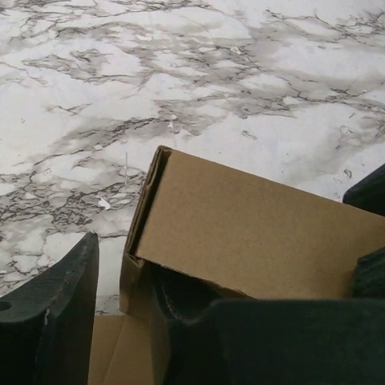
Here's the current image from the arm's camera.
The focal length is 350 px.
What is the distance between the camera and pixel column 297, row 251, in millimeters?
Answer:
89 mm
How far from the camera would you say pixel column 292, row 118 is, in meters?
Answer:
0.303 m
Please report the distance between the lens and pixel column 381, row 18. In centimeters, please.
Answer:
41.6 cm
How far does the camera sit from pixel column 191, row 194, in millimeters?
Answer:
93 mm
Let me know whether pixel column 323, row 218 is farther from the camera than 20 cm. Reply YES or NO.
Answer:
NO
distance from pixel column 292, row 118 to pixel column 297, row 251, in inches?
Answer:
9.2 in
